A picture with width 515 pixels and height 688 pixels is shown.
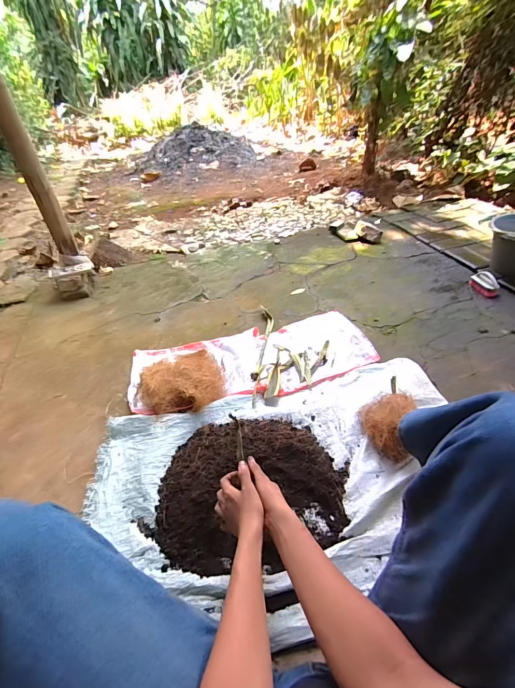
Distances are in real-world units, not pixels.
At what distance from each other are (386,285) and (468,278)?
1.185 ft

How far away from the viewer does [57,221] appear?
4.945 feet

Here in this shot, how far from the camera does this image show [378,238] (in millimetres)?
1856

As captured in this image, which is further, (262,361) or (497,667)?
(262,361)

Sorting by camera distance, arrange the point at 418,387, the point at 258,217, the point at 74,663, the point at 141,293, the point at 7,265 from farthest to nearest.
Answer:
the point at 258,217, the point at 7,265, the point at 141,293, the point at 418,387, the point at 74,663

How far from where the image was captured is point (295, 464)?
0.789 metres

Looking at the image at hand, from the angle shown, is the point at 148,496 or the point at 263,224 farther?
the point at 263,224

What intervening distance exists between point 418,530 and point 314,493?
0.395 m

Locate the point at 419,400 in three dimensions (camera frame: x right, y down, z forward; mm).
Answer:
(451, 158, 939)

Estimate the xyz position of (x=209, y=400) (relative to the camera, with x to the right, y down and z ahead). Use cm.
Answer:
(-13.2, 15.5, 92.1)

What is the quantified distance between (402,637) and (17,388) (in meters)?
1.212

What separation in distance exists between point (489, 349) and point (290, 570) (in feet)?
3.287

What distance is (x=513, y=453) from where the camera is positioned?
11.61 inches

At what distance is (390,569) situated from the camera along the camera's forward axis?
1.352 ft

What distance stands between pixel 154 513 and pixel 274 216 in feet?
6.772

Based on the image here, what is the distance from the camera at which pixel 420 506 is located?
377mm

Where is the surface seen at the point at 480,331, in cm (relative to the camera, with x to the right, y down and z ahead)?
(79.8, -4.6, 121.0)

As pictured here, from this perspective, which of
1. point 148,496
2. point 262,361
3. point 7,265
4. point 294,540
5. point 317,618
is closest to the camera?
point 317,618

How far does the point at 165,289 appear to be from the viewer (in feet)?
5.261

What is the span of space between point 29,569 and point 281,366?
2.705ft

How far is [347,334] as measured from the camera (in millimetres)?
1176

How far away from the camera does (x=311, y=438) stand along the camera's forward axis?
0.851m

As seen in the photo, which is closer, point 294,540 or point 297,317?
point 294,540
